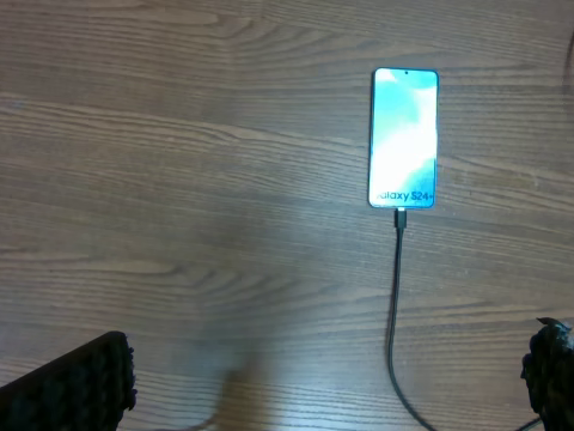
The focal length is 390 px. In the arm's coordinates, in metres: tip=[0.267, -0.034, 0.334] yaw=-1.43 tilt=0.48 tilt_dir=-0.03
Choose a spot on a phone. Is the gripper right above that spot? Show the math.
Phone: at (404, 93)
Where the gripper would land: (291, 251)
Gap right in the picture ≈ 0.126 m
Gap up in the picture ≈ 0.180 m
Picture right, in the arm's axes = (cos(yaw), sin(yaw)) = (cos(-1.43), sin(-1.43)) = (0.140, -0.990)
Picture up, in the arm's axes = (-sin(yaw), cos(yaw)) = (0.990, 0.140)
Move = gap right * picture right + gap up * picture up = 0.126 * (0.140, -0.990) + 0.180 * (0.990, 0.140) = (0.196, -0.100) m
Goal = tip + move = (0.267, -0.034) + (0.196, -0.100) = (0.463, -0.134) m
Length of the move = sqrt(0.196^2 + (-0.100)^2) = 0.220 m
Lined up (within 0.02 m)? 0.220 >= 0.02, so no
